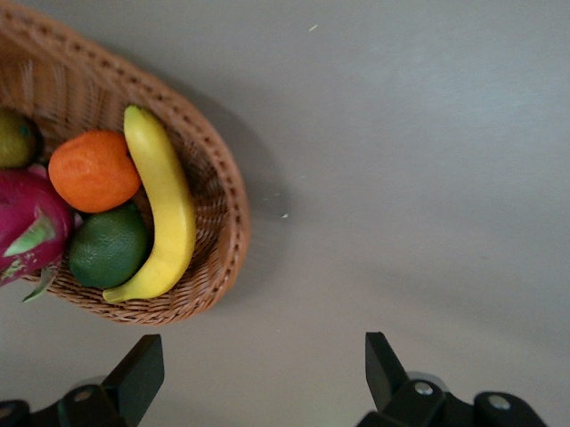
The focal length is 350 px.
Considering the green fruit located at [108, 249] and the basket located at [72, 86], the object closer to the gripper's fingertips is the green fruit.
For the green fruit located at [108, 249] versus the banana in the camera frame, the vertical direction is down.
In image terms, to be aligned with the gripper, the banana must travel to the right.
